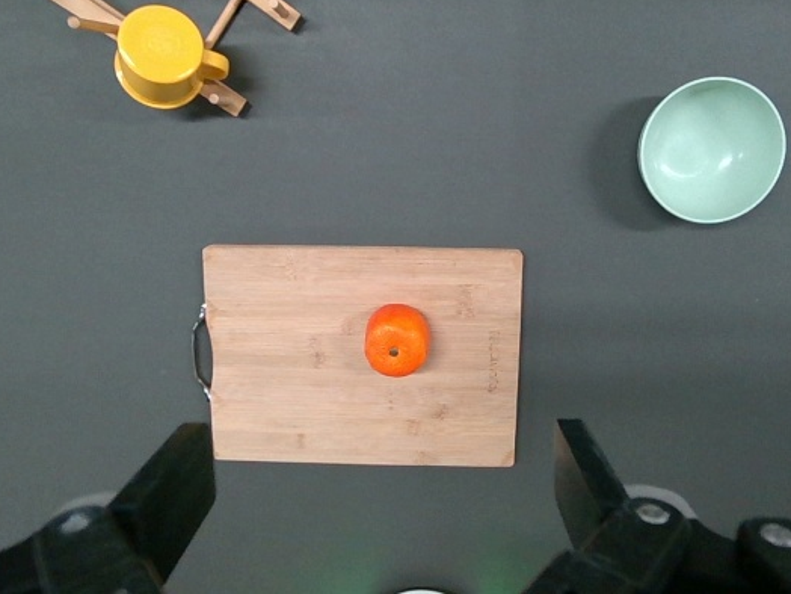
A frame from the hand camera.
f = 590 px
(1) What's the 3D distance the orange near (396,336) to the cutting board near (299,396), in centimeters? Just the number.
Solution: 15.1
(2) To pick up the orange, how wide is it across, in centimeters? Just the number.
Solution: 6.1
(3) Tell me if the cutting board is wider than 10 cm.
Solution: Yes.
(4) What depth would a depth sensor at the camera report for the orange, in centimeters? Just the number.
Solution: 55.7
